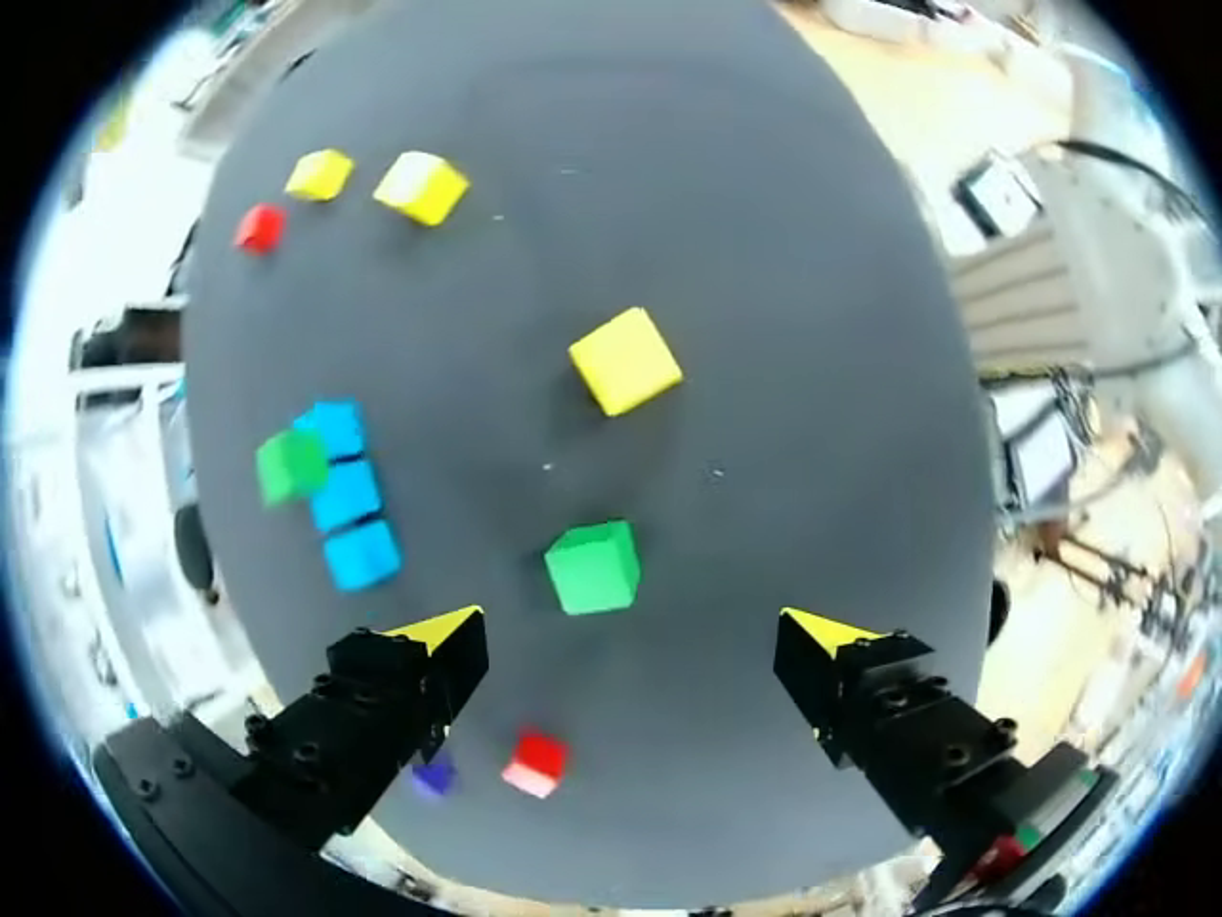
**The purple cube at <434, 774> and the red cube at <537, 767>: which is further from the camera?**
purple cube

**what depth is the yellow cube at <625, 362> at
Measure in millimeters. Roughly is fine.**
140

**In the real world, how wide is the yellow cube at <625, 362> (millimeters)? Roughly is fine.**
32

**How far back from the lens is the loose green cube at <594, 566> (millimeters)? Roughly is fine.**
154

